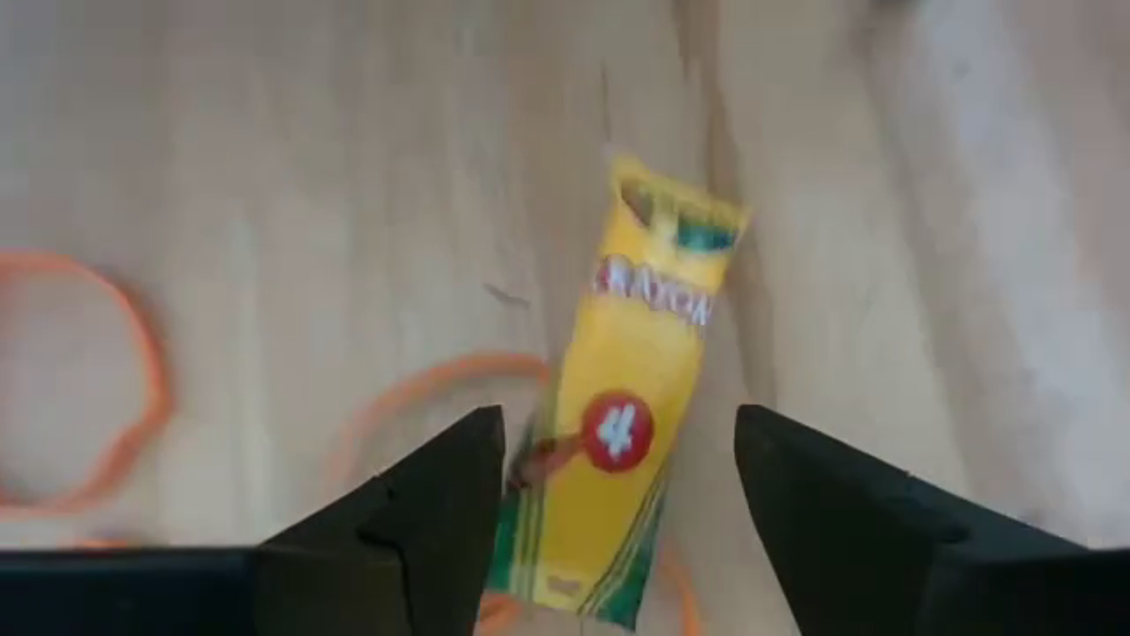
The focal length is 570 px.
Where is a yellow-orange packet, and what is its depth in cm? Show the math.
Position in the image: (631, 382)
Opposite edges: (550, 389), (683, 426)
Size in the image = √((683 − 550)² + (426 − 389)²) = 138 px
Real size ≈ 2.7 cm
Depth = focal length × real size ÷ size in the image = 570 × 2.7 ÷ 138 = 11.2 cm
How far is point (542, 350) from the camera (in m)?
0.14
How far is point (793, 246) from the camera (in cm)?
15.0
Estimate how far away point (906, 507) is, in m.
0.07
